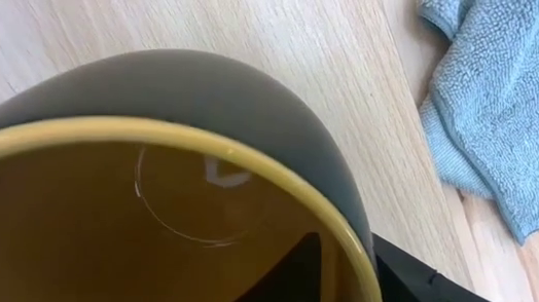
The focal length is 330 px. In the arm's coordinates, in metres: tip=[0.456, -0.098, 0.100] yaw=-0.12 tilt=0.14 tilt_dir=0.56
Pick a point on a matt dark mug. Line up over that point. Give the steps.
Matt dark mug: at (234, 113)
Spot straight below the gripper: (338, 243)
Offset right in the picture ≈ -0.028 m
Offset up in the picture ≈ 0.044 m
Picture right, in the arm's axes = (cos(yaw), sin(yaw)) = (cos(-0.12), sin(-0.12)) = (0.993, -0.120)
Picture up, in the arm's axes = (-sin(yaw), cos(yaw)) = (0.120, 0.993)
Move = offset right · picture right + offset up · picture up = -0.028 · (0.993, -0.120) + 0.044 · (0.120, 0.993) = (-0.023, 0.047) m
Target = tip + move = (0.456, -0.098) + (-0.023, 0.047) = (0.433, -0.051) m
Distance to move = √((-0.023)² + 0.047²) = 0.052 m
Lined up to begin with (within 0.02 m)? 0.052 ≥ 0.02, so no
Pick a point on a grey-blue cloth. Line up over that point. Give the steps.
Grey-blue cloth: at (533, 103)
Spot straight below the gripper: (338, 243)
Offset right in the picture ≈ 0.152 m
Offset up in the picture ≈ 0.043 m
Picture right, in the arm's axes = (cos(yaw), sin(yaw)) = (cos(-0.12), sin(-0.12)) = (0.993, -0.120)
Picture up, in the arm's axes = (-sin(yaw), cos(yaw)) = (0.120, 0.993)
Move = offset right · picture right + offset up · picture up = 0.152 · (0.993, -0.120) + 0.043 · (0.120, 0.993) = (0.156, 0.024) m
Target = tip + move = (0.456, -0.098) + (0.156, 0.024) = (0.612, -0.074) m
Distance to move = √(0.156² + 0.024²) = 0.158 m
Lined up to begin with (within 0.02 m)? 0.158 ≥ 0.02, so no
